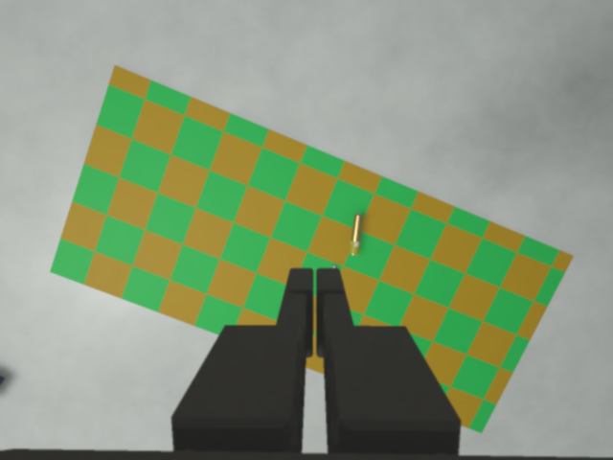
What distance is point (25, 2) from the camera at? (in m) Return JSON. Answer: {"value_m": 0.370}
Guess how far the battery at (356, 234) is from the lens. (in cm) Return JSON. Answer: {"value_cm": 39.6}
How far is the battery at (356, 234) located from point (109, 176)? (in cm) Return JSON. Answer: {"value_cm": 27.5}
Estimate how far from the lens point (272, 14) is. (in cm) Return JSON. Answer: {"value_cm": 37.4}
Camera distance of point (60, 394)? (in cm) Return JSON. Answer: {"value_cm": 43.2}
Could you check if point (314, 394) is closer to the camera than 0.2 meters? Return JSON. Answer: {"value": false}
